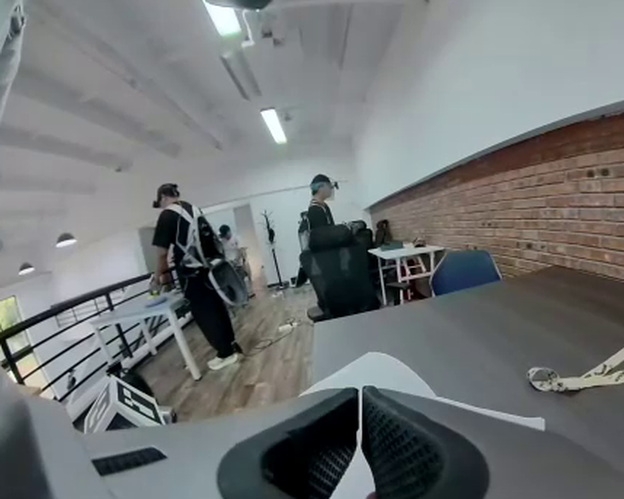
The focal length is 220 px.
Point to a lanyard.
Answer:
(602,371)

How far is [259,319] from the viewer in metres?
3.601

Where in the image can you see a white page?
(377, 377)

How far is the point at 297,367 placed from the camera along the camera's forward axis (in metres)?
1.991

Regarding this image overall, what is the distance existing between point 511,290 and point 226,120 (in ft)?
17.293

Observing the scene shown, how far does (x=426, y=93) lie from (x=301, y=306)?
11.496ft

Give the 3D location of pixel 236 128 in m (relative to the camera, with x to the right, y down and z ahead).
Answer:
(-1.732, -2.678, 4.715)

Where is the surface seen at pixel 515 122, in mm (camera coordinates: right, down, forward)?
(1040, -746, 811)

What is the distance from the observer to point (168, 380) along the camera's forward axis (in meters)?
2.164

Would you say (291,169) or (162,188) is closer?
(162,188)

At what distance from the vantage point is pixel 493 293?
0.669m

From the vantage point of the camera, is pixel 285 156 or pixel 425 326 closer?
pixel 425 326

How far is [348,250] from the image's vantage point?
1.820 m

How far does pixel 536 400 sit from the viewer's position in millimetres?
197

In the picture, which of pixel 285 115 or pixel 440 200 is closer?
pixel 440 200

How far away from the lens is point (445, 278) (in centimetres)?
131.3

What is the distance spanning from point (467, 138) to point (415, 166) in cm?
90.0

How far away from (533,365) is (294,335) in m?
2.704

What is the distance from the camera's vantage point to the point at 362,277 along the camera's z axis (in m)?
1.766
